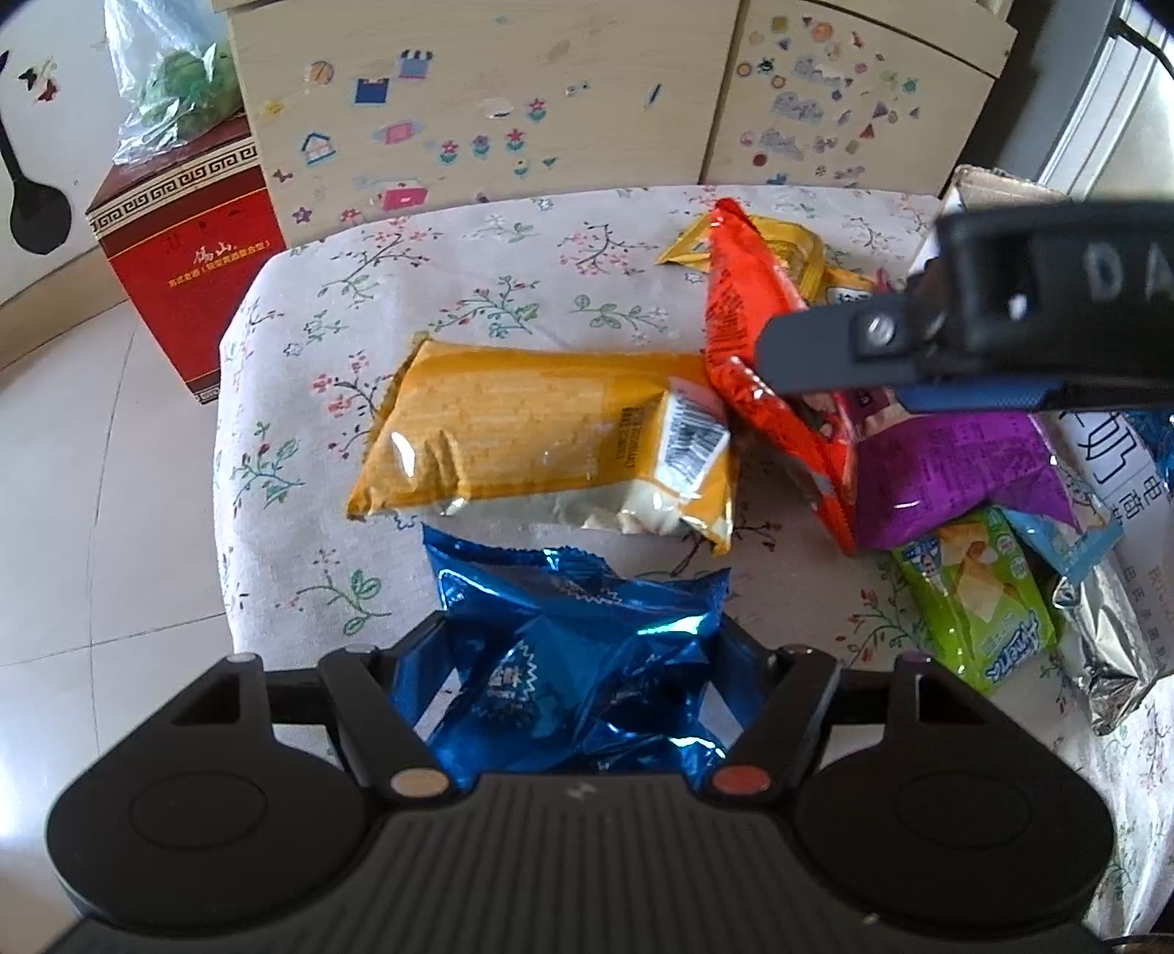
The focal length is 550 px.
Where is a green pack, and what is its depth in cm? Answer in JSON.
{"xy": [968, 574], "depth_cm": 16.7}
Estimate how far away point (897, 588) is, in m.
0.177
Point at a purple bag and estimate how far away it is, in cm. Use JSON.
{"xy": [931, 468], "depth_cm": 17.1}
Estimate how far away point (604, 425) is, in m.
0.152
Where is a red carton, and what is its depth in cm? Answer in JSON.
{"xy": [185, 227], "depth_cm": 35.2}
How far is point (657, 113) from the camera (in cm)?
26.3
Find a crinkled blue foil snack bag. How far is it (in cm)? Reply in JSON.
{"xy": [588, 667], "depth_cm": 11.2}
